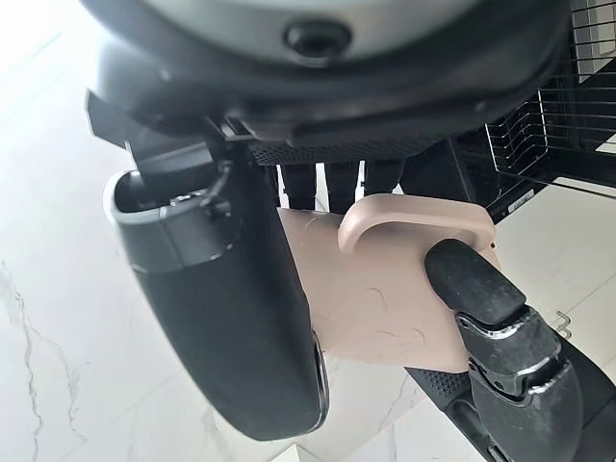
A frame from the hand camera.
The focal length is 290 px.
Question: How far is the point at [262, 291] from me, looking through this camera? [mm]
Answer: 65 millimetres

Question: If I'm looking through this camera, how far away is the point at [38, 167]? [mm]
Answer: 668 millimetres

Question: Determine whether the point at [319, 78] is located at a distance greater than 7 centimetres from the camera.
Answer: nope

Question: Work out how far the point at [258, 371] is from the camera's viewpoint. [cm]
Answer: 7.3 centimetres

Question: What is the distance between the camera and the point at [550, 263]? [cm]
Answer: 59.4 centimetres

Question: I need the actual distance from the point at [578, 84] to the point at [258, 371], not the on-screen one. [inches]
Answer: 24.9 inches

